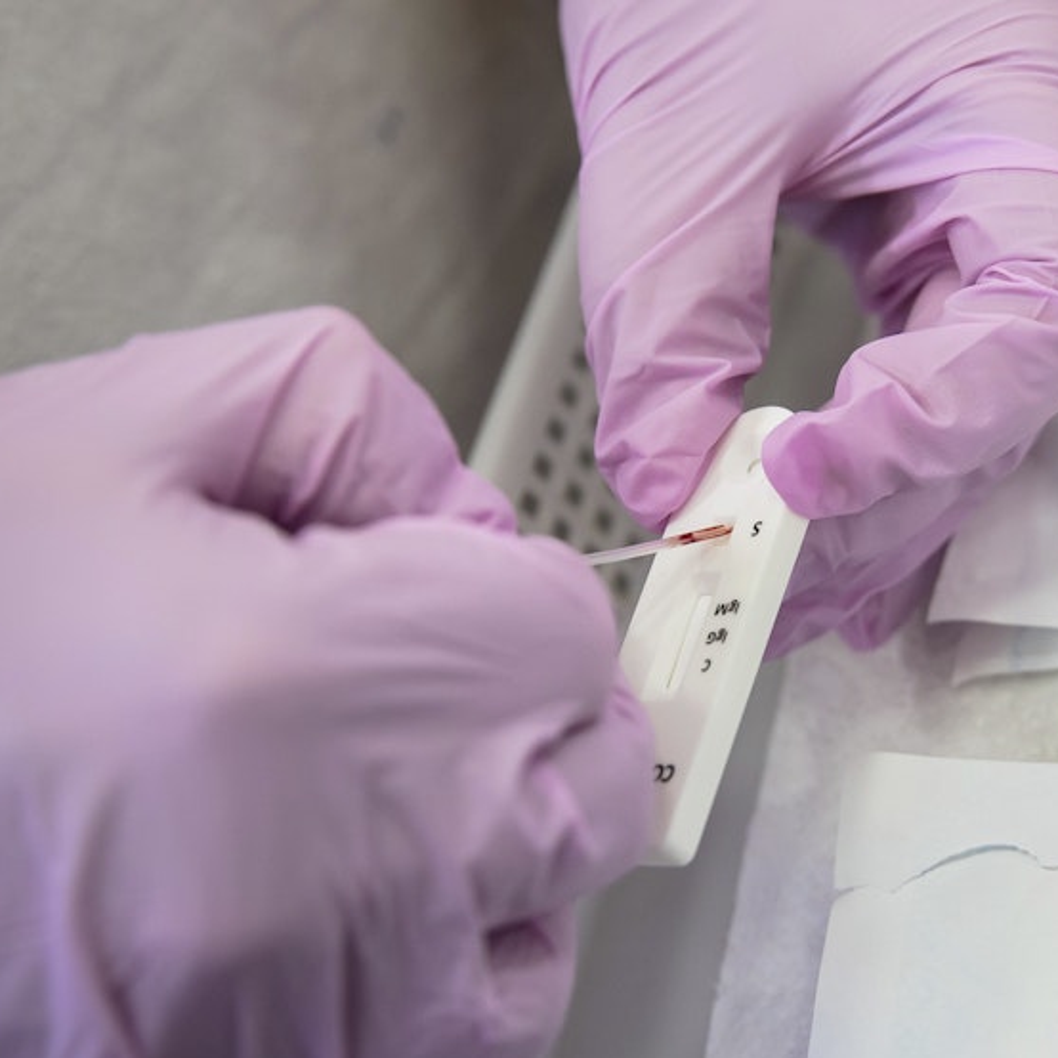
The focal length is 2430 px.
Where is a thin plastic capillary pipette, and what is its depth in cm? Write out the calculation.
Position in the image: (657, 545)
Endpoints: (587, 562), (730, 528)
Size in pixels = √((730 - 587)² + (562 - 528)²) = 147 px
True size ≈ 2.1 cm
Depth = focal length · true size / size in pixels = 2430 · 2.1 / 147 = 34.7 cm
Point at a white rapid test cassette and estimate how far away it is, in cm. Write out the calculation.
Position in the image: (711, 629)
Endpoints: (657, 862), (757, 411)
Size in pixels = √((757 - 657)² + (862 - 411)²) = 462 px
True size ≈ 6.5 cm
Depth = focal length · true size / size in pixels = 2430 · 6.5 / 462 = 34.2 cm
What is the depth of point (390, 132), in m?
0.438
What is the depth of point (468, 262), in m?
0.463
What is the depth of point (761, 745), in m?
0.426
